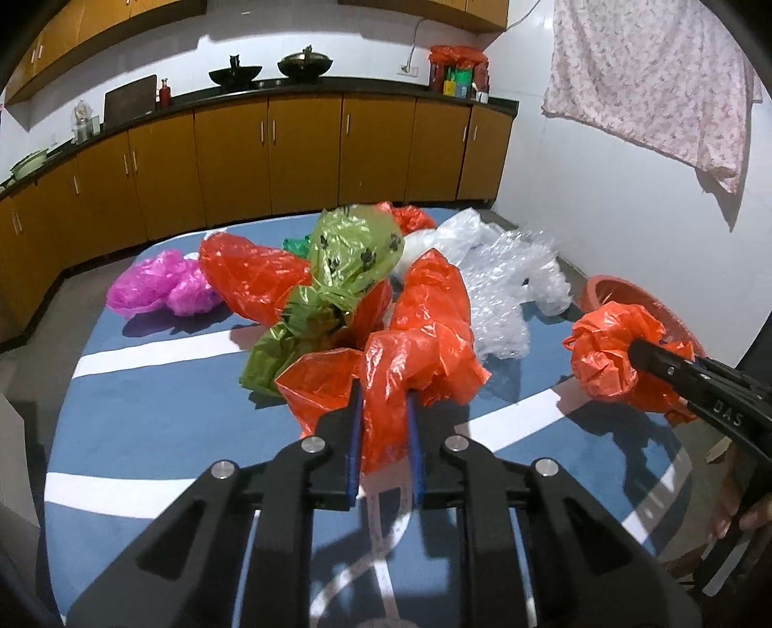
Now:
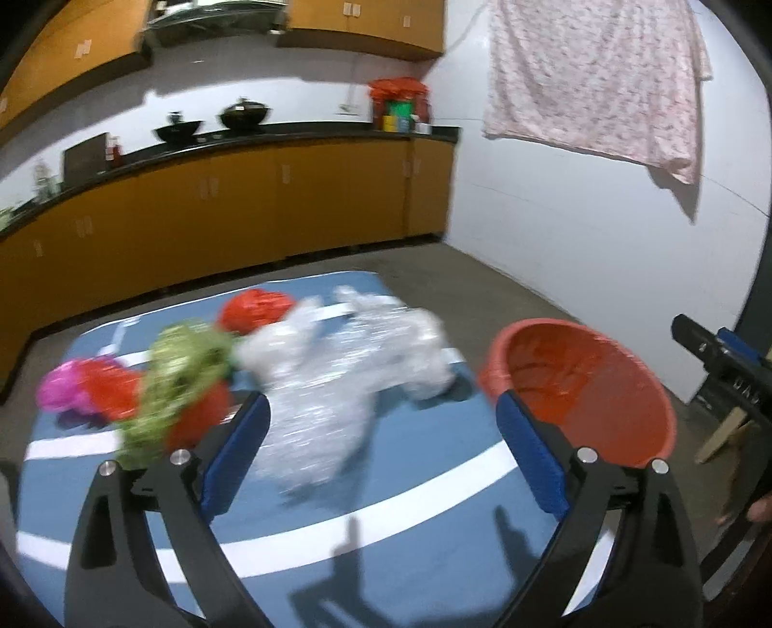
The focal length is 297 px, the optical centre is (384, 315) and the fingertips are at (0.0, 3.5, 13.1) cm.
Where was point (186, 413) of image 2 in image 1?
[370, 291]
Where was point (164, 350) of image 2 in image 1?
[341, 227]
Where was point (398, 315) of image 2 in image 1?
[525, 243]
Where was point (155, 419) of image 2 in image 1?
[343, 292]
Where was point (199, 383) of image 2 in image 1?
[382, 264]
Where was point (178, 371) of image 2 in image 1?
[361, 247]
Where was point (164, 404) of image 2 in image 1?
[347, 279]
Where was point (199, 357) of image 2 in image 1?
[381, 238]
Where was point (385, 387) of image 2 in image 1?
[522, 301]
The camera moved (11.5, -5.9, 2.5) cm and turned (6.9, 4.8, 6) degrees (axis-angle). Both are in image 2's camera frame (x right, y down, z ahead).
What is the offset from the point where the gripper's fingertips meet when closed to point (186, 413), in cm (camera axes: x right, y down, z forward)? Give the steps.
Same point in image 1: (370, 291)
Lens distortion: too large to triangulate
Depth by eye: about 17.4 cm
Right of the camera: about -14.6 cm
Down from the camera: about 7.2 cm
Offset = (right, down, depth) - fingertips = (-14.6, 7.2, 17.4) - (0.0, 3.5, 13.1) = (-14.6, 3.7, 4.3) cm
Between the fingers? no
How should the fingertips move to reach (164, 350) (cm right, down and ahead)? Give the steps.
Same point in image 1: (341, 227)
Lens distortion: too large to triangulate
Depth by eye: about 17.9 cm
Right of the camera: about -16.7 cm
Down from the camera: about 2.6 cm
Offset = (right, down, depth) - fingertips = (-16.7, 2.6, 17.9) - (0.0, 3.5, 13.1) = (-16.7, -0.9, 4.8) cm
Between the fingers? no
